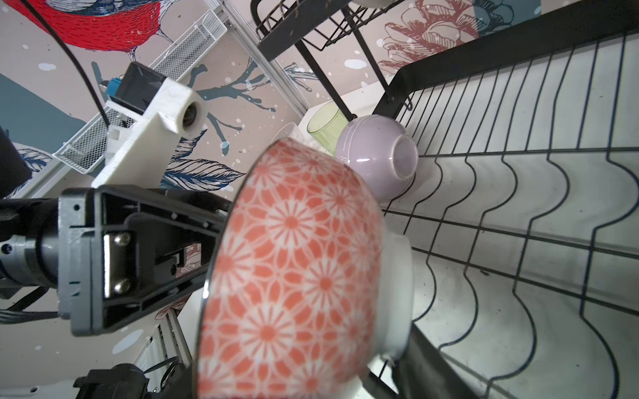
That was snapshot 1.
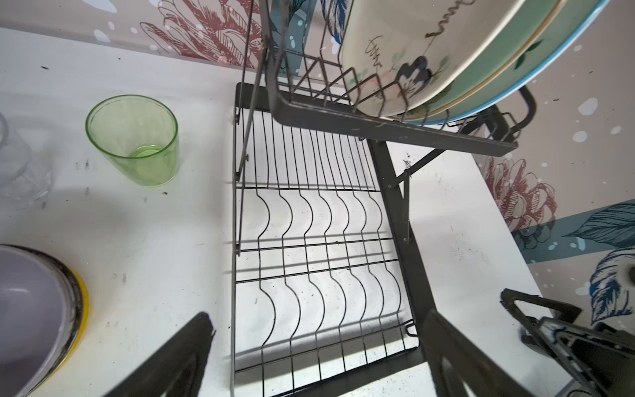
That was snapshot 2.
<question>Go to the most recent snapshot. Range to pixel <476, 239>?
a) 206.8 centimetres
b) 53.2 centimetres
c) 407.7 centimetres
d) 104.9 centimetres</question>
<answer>b</answer>
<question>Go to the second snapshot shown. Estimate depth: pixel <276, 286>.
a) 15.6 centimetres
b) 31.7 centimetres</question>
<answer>b</answer>
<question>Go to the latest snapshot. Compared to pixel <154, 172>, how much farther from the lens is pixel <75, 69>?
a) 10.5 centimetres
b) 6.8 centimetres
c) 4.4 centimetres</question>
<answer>b</answer>
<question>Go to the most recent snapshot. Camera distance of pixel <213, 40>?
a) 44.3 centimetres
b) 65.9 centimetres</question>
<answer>a</answer>
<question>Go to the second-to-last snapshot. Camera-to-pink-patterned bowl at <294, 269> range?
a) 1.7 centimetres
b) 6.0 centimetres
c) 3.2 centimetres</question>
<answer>b</answer>
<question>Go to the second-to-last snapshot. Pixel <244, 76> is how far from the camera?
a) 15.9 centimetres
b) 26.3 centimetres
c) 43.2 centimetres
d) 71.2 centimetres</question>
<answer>d</answer>
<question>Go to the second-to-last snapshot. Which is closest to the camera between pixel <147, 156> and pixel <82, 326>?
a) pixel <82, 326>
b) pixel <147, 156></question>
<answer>a</answer>
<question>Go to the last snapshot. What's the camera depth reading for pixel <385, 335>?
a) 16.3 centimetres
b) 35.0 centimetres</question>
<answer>b</answer>
